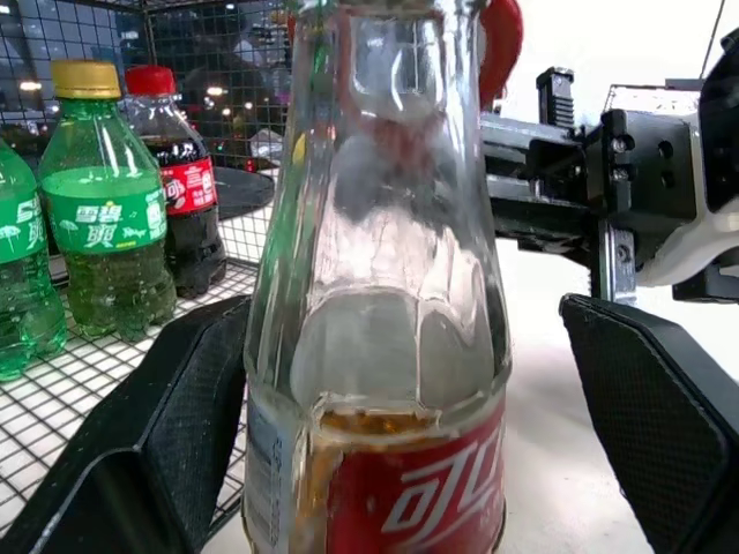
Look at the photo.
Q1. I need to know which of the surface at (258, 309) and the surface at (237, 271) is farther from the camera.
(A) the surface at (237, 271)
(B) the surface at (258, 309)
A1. (A) the surface at (237, 271)

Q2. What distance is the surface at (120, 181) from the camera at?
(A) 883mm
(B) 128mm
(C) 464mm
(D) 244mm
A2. (D) 244mm

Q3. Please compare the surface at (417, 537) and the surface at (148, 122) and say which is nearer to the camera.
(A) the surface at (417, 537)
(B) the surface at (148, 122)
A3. (A) the surface at (417, 537)

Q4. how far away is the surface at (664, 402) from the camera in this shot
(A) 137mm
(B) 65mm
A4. (B) 65mm

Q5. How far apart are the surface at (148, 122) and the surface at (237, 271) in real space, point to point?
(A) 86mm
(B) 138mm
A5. (B) 138mm

